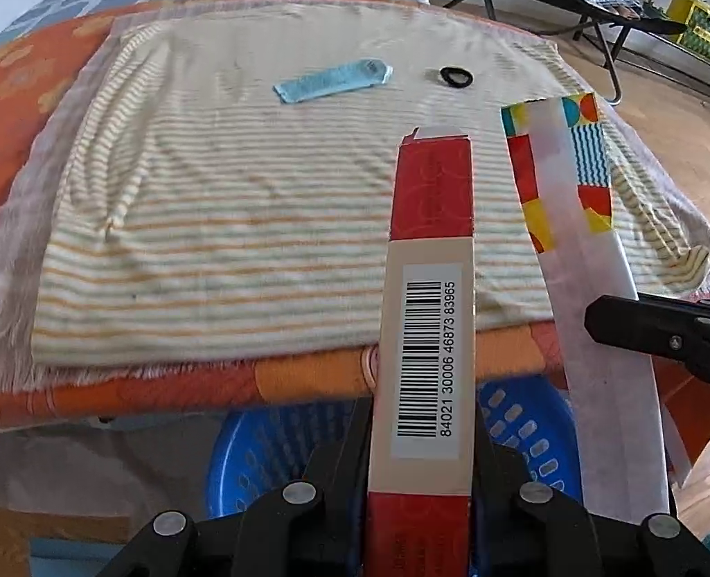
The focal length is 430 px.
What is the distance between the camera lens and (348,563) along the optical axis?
2.53 inches

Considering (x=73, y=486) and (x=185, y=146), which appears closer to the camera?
(x=185, y=146)

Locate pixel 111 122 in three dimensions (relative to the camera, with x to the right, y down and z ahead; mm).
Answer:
(-203, -134, 289)

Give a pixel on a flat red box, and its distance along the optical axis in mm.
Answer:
(427, 350), 90 mm

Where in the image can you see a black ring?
(454, 75)

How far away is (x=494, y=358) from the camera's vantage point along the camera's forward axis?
0.23m

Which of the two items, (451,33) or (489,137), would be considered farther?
(451,33)

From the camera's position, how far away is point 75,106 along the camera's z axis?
31.6 cm

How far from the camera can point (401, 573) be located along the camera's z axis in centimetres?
7.1

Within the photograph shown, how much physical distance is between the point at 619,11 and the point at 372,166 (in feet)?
4.12

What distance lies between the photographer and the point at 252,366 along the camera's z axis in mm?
205

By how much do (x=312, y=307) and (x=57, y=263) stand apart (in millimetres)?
156

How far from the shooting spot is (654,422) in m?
0.14

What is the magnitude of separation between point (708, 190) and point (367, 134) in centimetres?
131.9

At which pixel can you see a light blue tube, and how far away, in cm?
(331, 79), 34.2 cm

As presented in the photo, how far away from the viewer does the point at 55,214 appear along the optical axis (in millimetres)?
224

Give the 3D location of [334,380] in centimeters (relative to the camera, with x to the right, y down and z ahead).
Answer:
(-1.0, 4.5, 20.8)

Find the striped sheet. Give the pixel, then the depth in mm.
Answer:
[246,212], 254 mm

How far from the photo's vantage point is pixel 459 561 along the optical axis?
0.226ft

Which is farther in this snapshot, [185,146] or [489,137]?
[489,137]

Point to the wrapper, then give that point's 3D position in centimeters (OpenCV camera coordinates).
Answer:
(578,254), at (8.7, -1.4, 15.1)

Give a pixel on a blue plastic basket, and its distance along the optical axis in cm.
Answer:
[524,421], 29.5 cm

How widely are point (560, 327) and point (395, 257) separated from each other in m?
0.09
